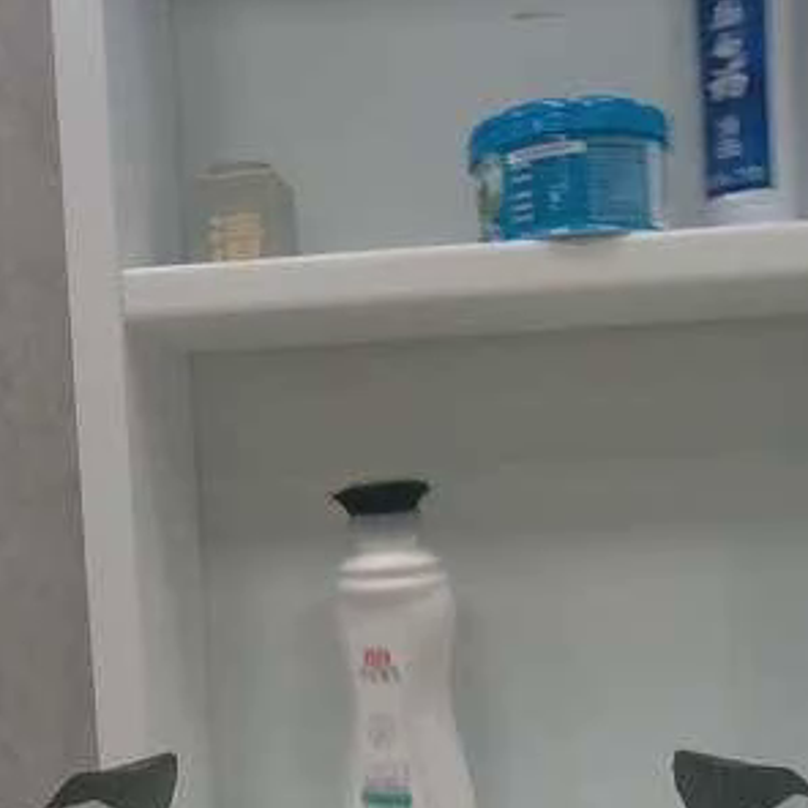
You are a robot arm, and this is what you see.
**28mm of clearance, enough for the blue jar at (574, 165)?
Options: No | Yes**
No

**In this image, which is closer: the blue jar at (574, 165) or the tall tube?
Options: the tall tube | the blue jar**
the blue jar

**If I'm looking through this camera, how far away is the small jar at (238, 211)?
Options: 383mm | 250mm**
383mm

